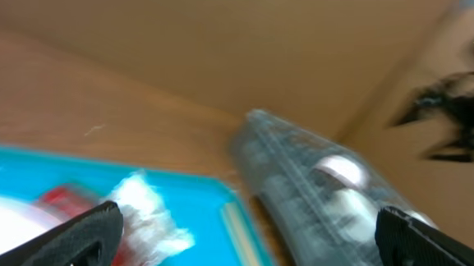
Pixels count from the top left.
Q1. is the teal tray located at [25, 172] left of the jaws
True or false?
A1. True

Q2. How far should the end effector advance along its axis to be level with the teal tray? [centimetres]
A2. 14.7 cm

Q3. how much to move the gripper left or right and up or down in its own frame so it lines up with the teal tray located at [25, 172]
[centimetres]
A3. 22.8 cm left, 9.3 cm down

